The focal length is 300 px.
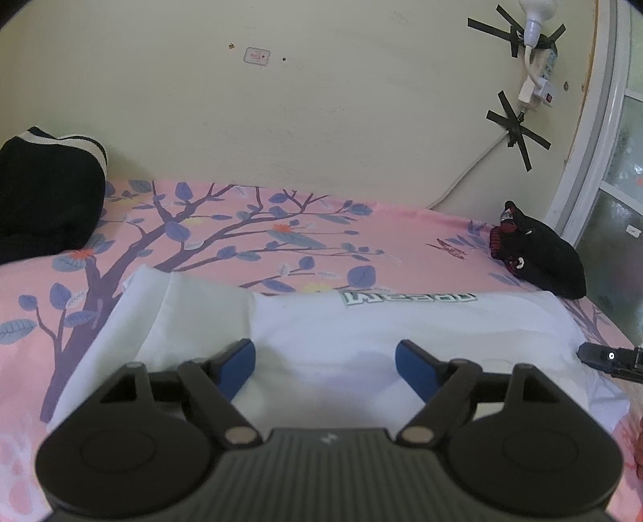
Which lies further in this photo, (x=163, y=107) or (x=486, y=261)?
(x=486, y=261)

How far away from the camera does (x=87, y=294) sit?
0.171 metres

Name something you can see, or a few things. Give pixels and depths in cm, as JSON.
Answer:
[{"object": "pink floral bed sheet", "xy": [248, 237], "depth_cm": 31.6}, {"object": "cream wall", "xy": [321, 119], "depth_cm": 40.7}, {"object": "white T-shirt", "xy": [362, 333], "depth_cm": 17.4}]

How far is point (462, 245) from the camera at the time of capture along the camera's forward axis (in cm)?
49.3

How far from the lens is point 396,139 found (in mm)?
452

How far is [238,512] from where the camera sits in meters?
0.036

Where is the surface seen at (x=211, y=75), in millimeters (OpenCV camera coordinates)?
(-169, -279, 324)

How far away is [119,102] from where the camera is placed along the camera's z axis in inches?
11.62

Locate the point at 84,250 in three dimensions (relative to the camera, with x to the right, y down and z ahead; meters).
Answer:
(-0.236, -0.023, 0.211)

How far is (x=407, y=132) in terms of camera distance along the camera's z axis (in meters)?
0.450

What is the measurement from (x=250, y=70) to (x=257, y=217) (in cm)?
21.7

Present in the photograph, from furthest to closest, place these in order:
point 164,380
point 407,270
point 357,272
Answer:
point 407,270, point 357,272, point 164,380

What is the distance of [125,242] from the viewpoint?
24.4 cm

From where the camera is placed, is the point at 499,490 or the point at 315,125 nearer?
the point at 499,490

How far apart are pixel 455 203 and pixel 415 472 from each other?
0.586 metres

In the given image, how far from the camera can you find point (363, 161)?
463mm

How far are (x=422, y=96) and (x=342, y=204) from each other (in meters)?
0.236
